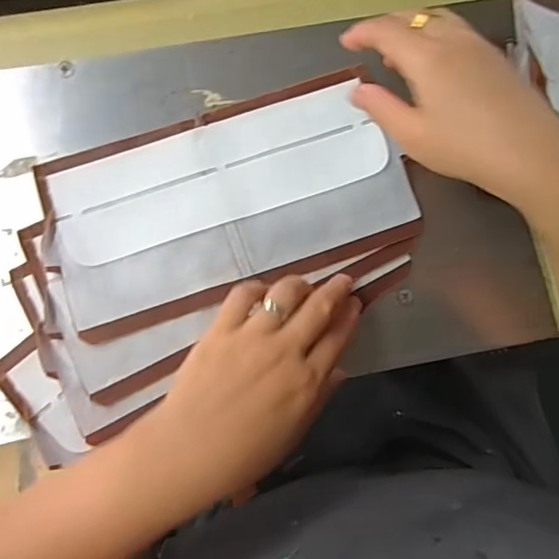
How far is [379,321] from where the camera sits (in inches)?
13.14

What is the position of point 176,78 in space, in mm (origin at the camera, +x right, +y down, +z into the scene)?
(-71, -138, 358)

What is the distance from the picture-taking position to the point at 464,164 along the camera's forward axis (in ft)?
0.861

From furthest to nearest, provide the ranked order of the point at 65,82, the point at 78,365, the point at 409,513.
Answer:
the point at 65,82
the point at 78,365
the point at 409,513

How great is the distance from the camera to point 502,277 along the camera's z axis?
0.341 m

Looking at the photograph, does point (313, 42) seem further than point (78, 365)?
Yes

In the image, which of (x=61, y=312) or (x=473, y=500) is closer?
(x=473, y=500)

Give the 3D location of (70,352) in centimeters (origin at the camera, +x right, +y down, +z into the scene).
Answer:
(-12.6, 4.4, 31.8)

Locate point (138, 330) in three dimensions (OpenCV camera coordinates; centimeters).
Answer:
(-8.6, 3.1, 32.0)

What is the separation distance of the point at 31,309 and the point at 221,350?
0.137m

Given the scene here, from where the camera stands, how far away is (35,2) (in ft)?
1.151

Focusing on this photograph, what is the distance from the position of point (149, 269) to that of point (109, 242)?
0.031 meters

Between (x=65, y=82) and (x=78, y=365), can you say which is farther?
(x=65, y=82)

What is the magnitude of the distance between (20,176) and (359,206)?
22.3cm

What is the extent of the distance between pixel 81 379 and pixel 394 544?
0.652 ft

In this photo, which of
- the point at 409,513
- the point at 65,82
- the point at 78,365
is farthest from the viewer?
the point at 65,82

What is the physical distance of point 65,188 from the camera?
0.339 metres

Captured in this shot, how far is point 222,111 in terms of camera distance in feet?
1.151

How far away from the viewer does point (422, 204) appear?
343mm

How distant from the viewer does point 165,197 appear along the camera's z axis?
1.102ft

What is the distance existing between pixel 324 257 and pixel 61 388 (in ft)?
0.591

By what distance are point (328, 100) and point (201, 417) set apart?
21.9 cm

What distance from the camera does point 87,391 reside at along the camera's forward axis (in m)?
0.316
